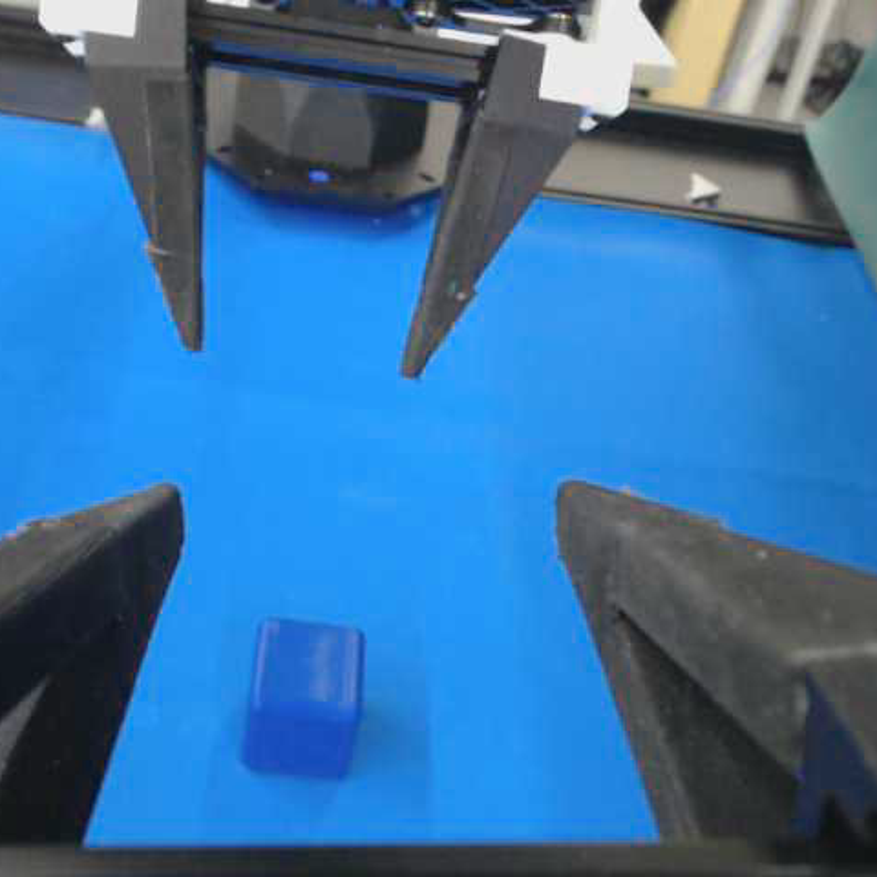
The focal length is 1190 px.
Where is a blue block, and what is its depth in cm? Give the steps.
Location: (306, 711)
Edge pixels: (296, 773), (315, 623)
Size in pixels = √((315 - 296)² + (773 - 623)²) = 151 px
Real size ≈ 5.4 cm
Distance = focal length × real size / size in pixels = 1190 × 5.4 / 151 = 42.6 cm
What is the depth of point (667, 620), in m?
0.12
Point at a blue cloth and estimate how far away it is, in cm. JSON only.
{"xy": [718, 373], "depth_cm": 66.1}
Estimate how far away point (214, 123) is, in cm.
74.6
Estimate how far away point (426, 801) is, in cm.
43.2
